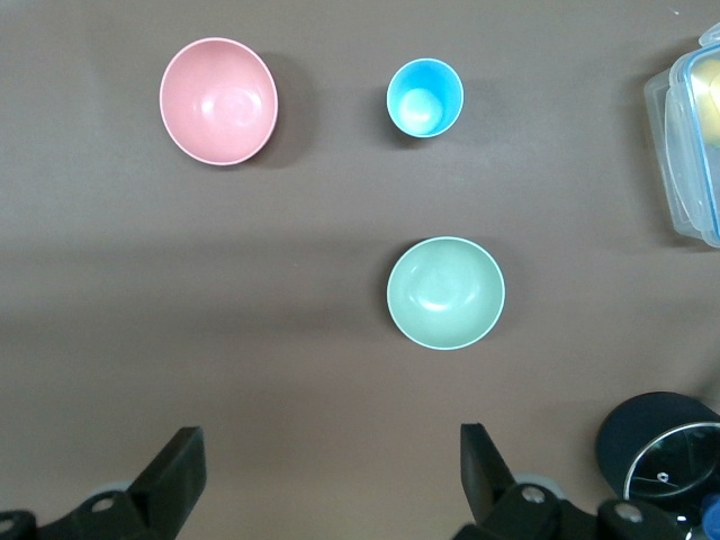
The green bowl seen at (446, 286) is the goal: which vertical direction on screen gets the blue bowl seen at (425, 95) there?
down
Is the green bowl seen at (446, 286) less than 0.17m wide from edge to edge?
yes
